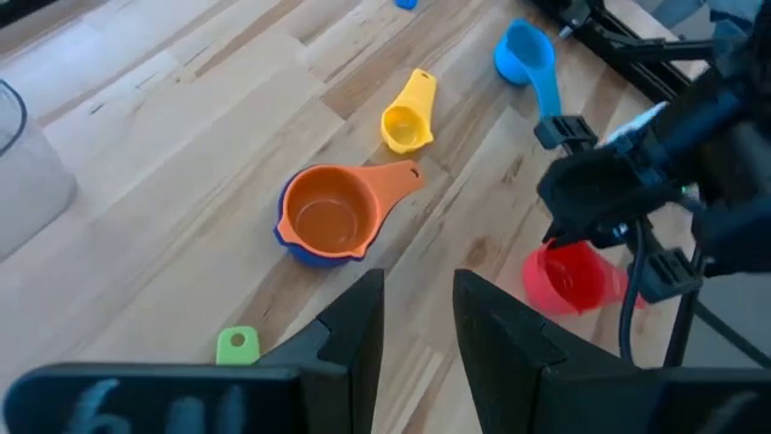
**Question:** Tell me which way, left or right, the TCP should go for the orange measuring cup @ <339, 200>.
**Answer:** left

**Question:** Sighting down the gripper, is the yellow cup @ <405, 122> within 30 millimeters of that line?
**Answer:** yep

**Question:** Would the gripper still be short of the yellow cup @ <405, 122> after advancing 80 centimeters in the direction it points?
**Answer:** nope

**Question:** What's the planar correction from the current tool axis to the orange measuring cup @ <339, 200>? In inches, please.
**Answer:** It's 2.3 inches to the left and 2.1 inches down.

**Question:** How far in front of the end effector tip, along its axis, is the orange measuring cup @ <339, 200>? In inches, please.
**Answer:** The orange measuring cup @ <339, 200>: 10.2 inches.

